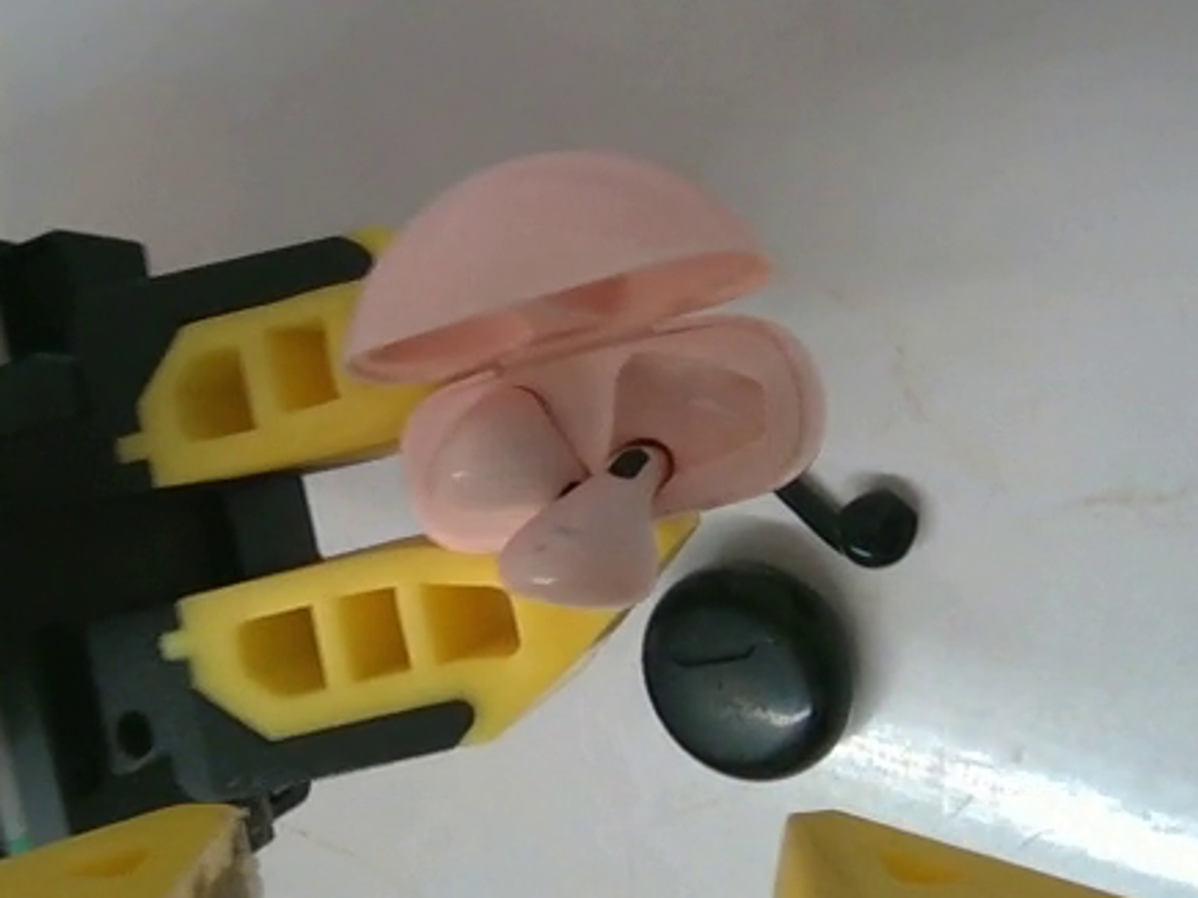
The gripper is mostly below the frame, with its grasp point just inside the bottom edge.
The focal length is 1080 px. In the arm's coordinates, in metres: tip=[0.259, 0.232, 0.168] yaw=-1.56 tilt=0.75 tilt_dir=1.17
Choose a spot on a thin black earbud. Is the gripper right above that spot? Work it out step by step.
Thin black earbud: at (874, 527)
Going straight down, the gripper lands at: (1025, 537)
Offset right in the picture ~ -0.027 m
Offset up in the picture ~ -0.001 m
Picture right, in the arm's axes = (cos(yaw), sin(yaw)) = (cos(-1.56), sin(-1.56)) = (0.011, -1.000)
Picture up, in the arm's axes = (-sin(yaw), cos(yaw)) = (1.000, 0.011)
Move = offset right * picture right + offset up * picture up = -0.027 * (0.011, -1.000) + (-0.001) * (1.000, 0.011) = (-0.001, 0.027) m
Target = tip + move = (0.259, 0.232) + (-0.001, 0.027) = (0.258, 0.259) m
Length of the move = sqrt((-0.001)**2 + 0.027**2) = 0.027 m
Lined up (within 0.02 m)? 0.027 >= 0.02, so no
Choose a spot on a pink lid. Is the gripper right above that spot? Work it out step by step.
Pink lid: at (554, 252)
Going straight down, the gripper lands at: (1025, 537)
Offset right in the picture ~ -0.009 m
Offset up in the picture ~ 0.052 m
Picture right, in the arm's axes = (cos(yaw), sin(yaw)) = (cos(-1.56), sin(-1.56)) = (0.011, -1.000)
Picture up, in the arm's axes = (-sin(yaw), cos(yaw)) = (1.000, 0.011)
Move = offset right * picture right + offset up * picture up = -0.009 * (0.011, -1.000) + 0.052 * (1.000, 0.011) = (0.052, 0.010) m
Target = tip + move = (0.259, 0.232) + (0.052, 0.010) = (0.311, 0.242) m
Length of the move = sqrt(0.052**2 + 0.010**2) = 0.053 m
Lined up (within 0.02 m)? 0.053 >= 0.02, so no
